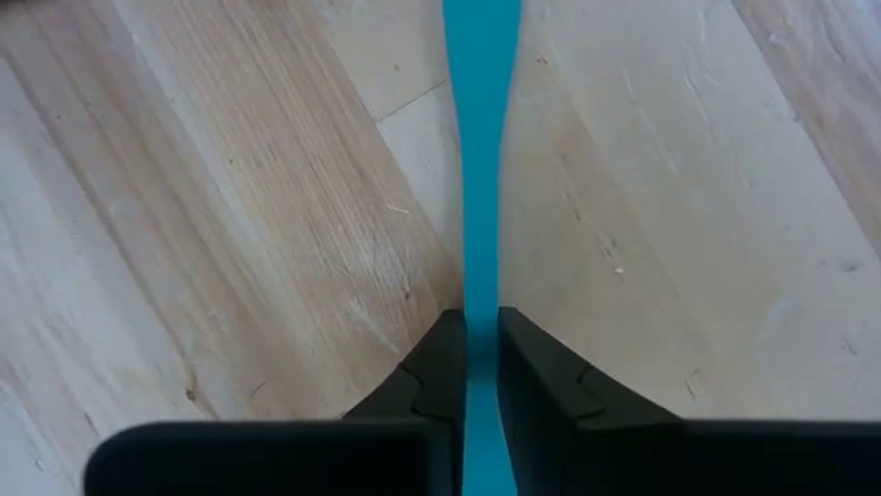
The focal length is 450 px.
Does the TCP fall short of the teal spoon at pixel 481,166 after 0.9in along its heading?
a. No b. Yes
a.
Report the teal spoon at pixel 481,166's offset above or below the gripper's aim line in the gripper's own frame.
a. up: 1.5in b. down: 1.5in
a.
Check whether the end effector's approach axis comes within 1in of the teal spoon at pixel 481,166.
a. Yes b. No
b.
